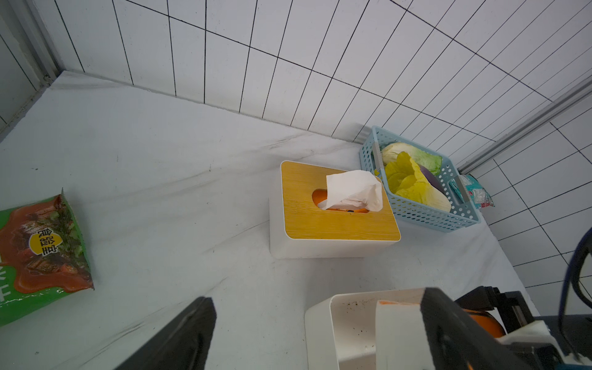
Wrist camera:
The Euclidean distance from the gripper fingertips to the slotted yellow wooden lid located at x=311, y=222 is 20.7 cm.
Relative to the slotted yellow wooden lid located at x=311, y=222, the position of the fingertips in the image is lower.
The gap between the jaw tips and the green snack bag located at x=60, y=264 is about 29.8 cm.
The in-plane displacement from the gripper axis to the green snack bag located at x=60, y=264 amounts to 26.7 cm left and 8.4 cm down.
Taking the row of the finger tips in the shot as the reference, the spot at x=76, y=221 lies above it.
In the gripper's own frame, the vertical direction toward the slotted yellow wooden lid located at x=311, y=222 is down.
